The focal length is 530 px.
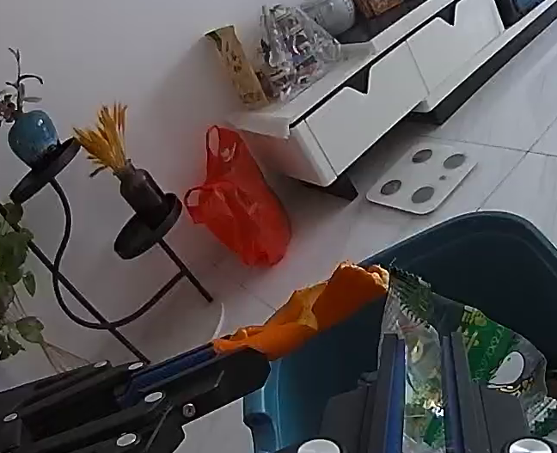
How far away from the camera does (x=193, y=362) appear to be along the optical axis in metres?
0.207

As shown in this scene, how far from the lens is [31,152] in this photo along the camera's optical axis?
1.244 meters

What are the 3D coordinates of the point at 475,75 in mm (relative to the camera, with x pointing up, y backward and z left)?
(570, -1814, -716)

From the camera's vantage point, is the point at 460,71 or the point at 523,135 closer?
the point at 523,135

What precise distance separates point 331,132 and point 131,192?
61.5 centimetres

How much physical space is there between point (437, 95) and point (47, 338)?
153.8 cm

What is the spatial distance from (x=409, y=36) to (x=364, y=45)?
0.164 metres

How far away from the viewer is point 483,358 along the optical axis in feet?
0.482

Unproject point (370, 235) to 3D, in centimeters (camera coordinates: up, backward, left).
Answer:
(-2.7, -150.0, -26.1)

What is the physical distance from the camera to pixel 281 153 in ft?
5.340

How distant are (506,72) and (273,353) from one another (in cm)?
191.9

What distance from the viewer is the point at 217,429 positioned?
51.05 inches

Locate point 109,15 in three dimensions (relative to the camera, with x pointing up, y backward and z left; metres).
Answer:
(0.631, -1.500, 0.557)

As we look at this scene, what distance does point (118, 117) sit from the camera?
1423 millimetres

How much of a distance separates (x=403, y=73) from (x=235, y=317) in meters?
0.930

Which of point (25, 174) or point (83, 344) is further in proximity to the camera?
point (83, 344)

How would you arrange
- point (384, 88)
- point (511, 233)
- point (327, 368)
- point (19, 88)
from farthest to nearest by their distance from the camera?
1. point (384, 88)
2. point (19, 88)
3. point (327, 368)
4. point (511, 233)

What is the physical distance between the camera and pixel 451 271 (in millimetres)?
336

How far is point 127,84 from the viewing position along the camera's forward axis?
5.168ft

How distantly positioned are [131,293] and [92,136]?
1.813ft

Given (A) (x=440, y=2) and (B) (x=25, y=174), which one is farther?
(A) (x=440, y=2)

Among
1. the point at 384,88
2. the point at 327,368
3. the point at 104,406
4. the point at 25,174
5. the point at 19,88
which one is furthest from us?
the point at 384,88

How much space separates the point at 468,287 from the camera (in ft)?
1.104
